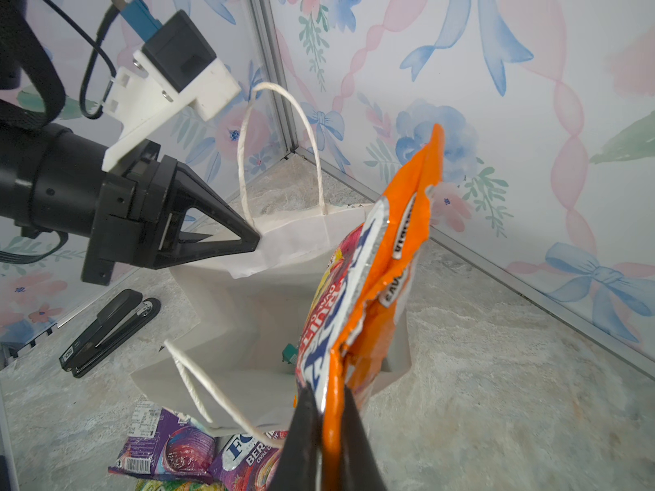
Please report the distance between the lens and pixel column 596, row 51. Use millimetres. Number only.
272
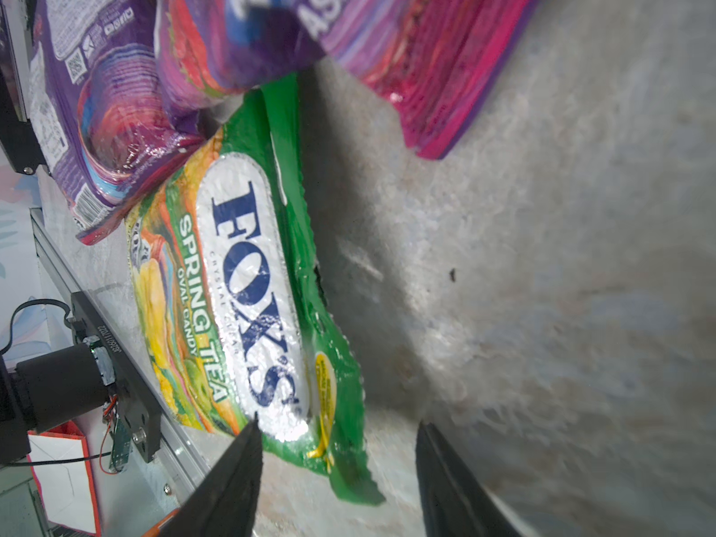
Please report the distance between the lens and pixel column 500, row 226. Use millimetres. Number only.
79
